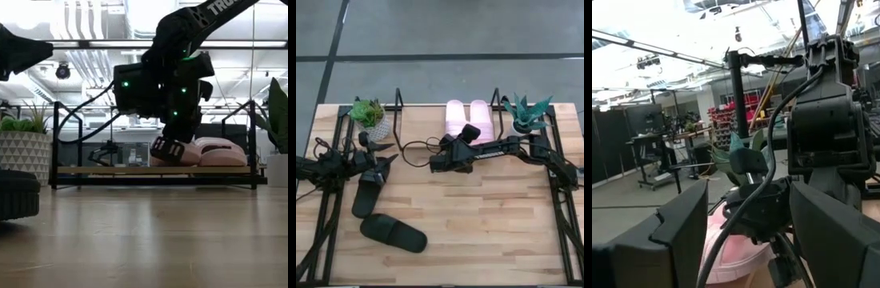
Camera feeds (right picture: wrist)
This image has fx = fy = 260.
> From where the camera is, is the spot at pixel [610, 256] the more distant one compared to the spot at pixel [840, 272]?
No
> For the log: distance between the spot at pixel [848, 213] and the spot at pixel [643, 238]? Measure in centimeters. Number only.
5.6
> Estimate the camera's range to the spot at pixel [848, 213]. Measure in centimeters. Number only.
7.5
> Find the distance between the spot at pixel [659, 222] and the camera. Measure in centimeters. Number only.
6.9
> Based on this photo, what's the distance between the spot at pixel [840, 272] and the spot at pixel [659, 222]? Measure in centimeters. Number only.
5.0
